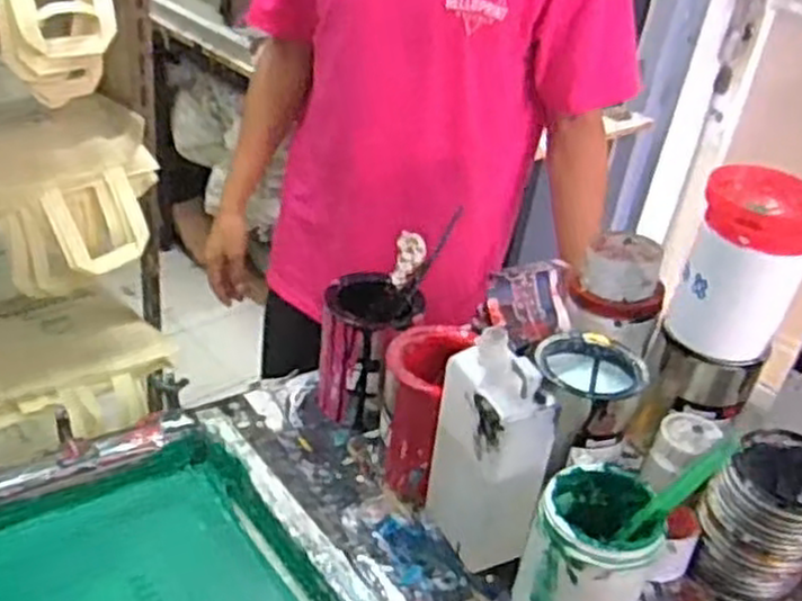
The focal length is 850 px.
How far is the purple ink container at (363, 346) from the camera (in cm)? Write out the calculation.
Edges: (377, 273), (355, 431)
Physical size ≈ 18.3 cm
Size in the image = sqrt((377 - 355)^2 + (431 - 273)^2) = 160 px
Depth = focal length * physical size / size in the image = 850 * 18.3 / 160 = 97.2 cm
